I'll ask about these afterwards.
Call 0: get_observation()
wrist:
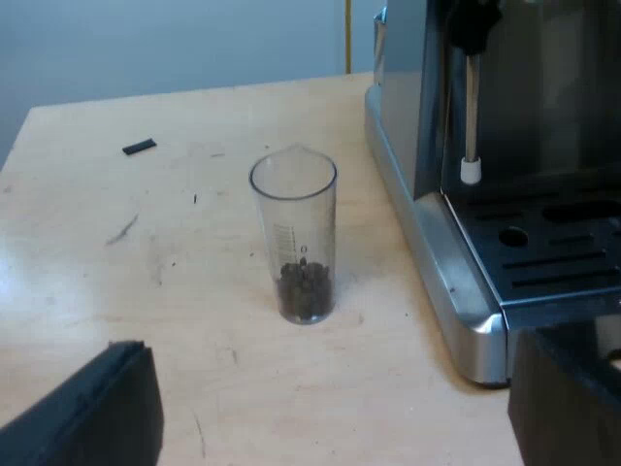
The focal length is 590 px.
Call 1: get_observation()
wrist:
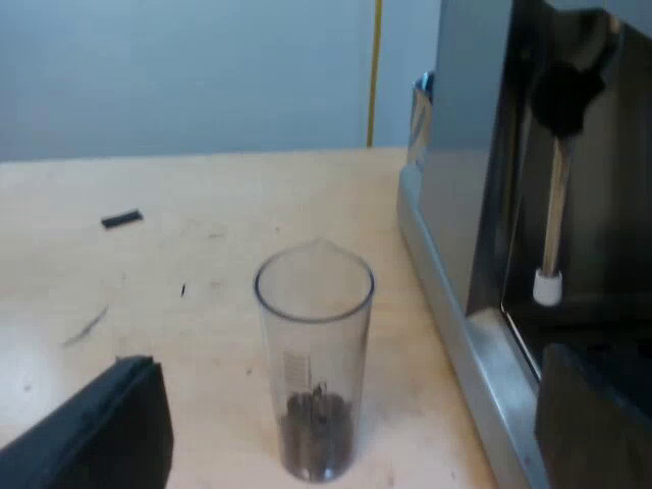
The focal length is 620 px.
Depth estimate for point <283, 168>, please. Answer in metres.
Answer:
roughly 0.592 metres
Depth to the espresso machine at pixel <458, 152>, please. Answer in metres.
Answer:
roughly 0.341 metres
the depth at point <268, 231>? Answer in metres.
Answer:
roughly 0.503 metres
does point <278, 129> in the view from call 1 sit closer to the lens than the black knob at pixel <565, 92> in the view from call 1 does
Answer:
no
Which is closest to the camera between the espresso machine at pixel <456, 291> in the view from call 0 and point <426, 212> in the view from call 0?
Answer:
the espresso machine at pixel <456, 291> in the view from call 0
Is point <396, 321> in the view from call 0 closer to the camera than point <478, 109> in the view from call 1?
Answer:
no
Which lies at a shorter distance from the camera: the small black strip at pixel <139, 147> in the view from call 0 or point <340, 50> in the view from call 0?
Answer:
the small black strip at pixel <139, 147> in the view from call 0
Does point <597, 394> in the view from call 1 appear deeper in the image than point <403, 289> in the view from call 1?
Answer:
no
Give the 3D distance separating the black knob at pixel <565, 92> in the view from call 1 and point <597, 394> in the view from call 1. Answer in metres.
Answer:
roughly 0.194 metres
